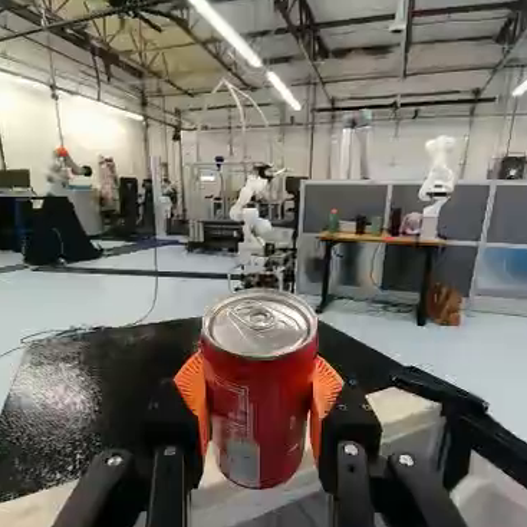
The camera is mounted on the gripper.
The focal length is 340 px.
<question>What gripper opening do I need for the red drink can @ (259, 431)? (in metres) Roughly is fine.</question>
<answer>around 0.05 m</answer>
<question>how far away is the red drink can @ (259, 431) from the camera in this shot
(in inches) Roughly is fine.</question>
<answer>around 7 in</answer>
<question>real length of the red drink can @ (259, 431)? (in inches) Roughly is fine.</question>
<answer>around 4 in</answer>
